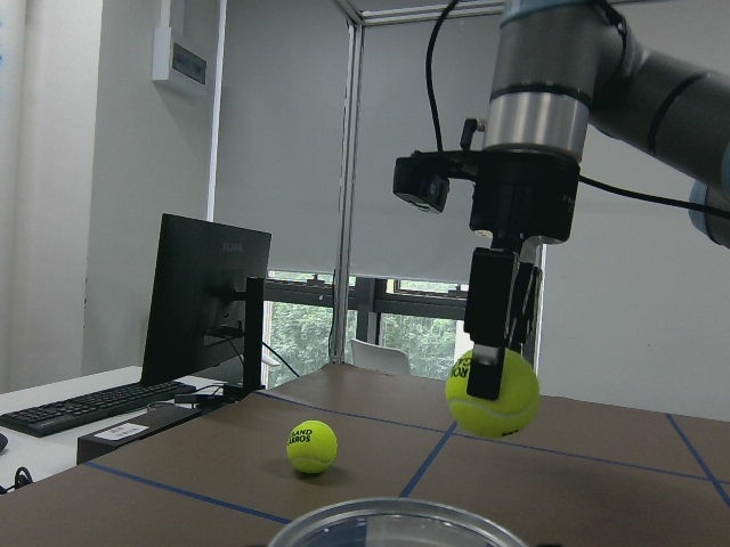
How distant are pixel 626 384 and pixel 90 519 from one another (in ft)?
7.074

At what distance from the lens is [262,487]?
653 millimetres

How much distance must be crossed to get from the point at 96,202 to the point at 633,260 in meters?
2.210

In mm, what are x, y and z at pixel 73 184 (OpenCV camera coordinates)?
(-1172, -369, 2126)

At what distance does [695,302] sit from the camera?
6.978 ft

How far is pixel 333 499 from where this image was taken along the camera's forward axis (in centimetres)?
63.6

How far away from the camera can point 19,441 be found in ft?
3.236

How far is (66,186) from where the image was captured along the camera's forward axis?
2134mm

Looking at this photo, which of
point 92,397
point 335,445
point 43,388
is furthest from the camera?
point 43,388

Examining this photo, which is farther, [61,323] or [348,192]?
[61,323]

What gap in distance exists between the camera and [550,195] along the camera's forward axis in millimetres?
374

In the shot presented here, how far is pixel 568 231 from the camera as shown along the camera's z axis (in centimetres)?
38.2

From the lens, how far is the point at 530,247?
390mm

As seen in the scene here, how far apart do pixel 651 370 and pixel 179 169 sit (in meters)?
2.301

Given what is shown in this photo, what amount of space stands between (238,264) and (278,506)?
0.718 meters

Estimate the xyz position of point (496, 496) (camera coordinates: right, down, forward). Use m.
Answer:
(0.169, 0.283, 0.679)

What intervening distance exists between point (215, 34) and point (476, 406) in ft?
9.410

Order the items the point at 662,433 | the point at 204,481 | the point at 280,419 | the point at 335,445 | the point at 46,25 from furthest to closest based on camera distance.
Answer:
the point at 46,25 → the point at 662,433 → the point at 280,419 → the point at 335,445 → the point at 204,481

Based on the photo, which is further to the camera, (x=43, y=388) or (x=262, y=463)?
(x=43, y=388)

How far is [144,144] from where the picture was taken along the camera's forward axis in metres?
2.350

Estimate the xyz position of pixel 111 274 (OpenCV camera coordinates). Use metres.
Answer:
(-1.067, -0.007, 2.225)

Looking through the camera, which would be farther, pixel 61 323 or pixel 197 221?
pixel 61 323

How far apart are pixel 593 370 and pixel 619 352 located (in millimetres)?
130
